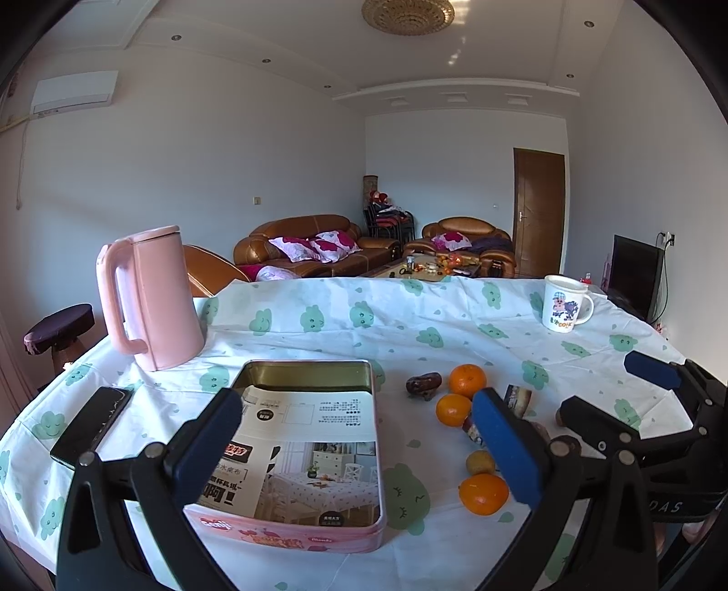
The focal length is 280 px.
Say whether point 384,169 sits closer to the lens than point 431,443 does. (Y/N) N
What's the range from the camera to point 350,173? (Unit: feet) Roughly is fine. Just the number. 14
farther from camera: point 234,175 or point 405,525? point 234,175
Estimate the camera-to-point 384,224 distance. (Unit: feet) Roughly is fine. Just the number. 14
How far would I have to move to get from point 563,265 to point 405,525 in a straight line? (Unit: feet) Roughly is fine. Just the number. 16
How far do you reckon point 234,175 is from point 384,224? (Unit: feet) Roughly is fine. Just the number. 8
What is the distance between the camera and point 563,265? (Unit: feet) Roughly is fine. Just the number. 12
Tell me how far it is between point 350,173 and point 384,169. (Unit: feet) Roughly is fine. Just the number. 2
